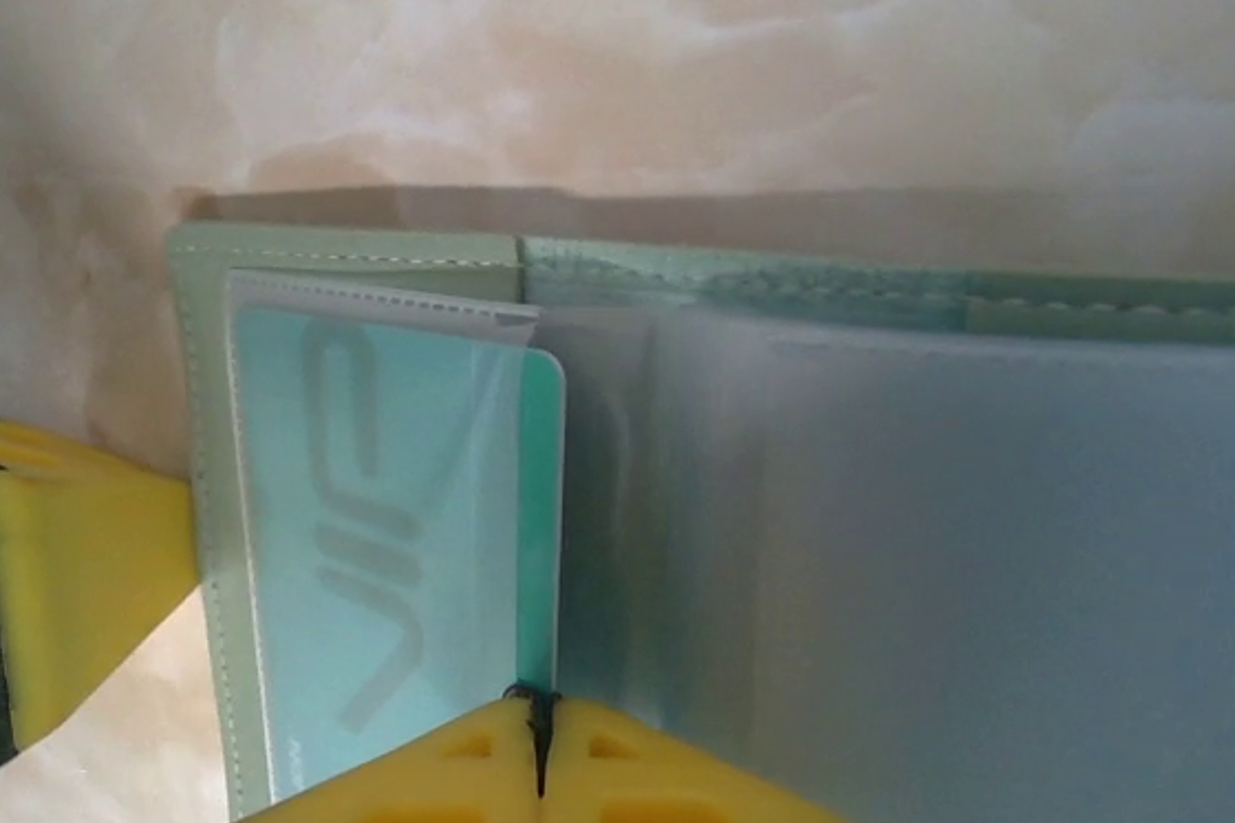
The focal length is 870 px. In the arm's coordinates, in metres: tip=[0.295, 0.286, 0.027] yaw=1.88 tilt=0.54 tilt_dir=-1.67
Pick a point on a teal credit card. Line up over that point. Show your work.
Teal credit card: at (402, 449)
Where the gripper would land: (605, 678)
Offset right in the image ~ -0.028 m
Offset up in the image ~ 0.027 m
Image right, in the arm's axes = (cos(yaw), sin(yaw)) = (cos(1.88), sin(1.88)) = (-0.304, 0.953)
Image up, in the arm's axes = (-sin(yaw), cos(yaw)) = (-0.953, -0.304)
Move = offset right * image right + offset up * image up = -0.028 * (-0.304, 0.953) + 0.027 * (-0.953, -0.304) = (-0.017, -0.035) m
Target = tip + move = (0.295, 0.286) + (-0.017, -0.035) = (0.278, 0.251) m
Length of the move = sqrt((-0.017)**2 + (-0.035)**2) = 0.039 m
Lined up before moving (within 0.02 m)? 0.039 >= 0.02, so no
